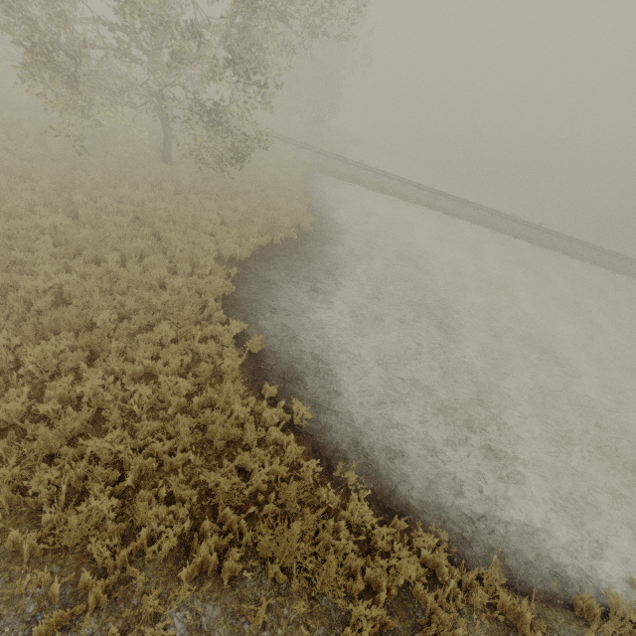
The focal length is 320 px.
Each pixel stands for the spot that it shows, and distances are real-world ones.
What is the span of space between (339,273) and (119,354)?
8448 mm

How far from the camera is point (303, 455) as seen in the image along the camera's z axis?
6.32 metres

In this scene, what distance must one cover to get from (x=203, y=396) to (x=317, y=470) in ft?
8.65

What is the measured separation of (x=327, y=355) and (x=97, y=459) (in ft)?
18.3

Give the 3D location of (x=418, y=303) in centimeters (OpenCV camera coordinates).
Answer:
(422, -60, 1331)

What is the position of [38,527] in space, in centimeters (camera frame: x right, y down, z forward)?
(-382, 285, 434)

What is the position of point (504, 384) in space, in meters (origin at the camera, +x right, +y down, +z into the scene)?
(6.32, 2.24, 10.79)

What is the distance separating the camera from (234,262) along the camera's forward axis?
11.1m

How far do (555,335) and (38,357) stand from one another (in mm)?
19071

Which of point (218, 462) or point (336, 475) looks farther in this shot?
point (336, 475)

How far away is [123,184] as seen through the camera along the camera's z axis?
12711 millimetres

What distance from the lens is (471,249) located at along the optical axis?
22.8 m

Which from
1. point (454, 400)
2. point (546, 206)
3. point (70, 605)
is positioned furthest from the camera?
point (546, 206)

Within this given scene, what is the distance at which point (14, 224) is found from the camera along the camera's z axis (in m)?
8.66

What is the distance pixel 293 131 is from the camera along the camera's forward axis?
34.5 metres

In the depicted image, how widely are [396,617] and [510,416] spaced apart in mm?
6910

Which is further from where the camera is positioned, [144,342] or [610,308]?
[610,308]

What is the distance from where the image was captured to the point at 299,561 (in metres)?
4.92

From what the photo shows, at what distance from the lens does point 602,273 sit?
29.2 metres

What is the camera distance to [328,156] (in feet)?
90.3

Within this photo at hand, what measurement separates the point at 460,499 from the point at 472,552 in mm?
1006

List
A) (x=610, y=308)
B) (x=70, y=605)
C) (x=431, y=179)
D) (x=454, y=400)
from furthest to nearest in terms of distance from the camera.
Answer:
(x=431, y=179)
(x=610, y=308)
(x=454, y=400)
(x=70, y=605)

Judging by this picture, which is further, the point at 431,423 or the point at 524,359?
the point at 524,359
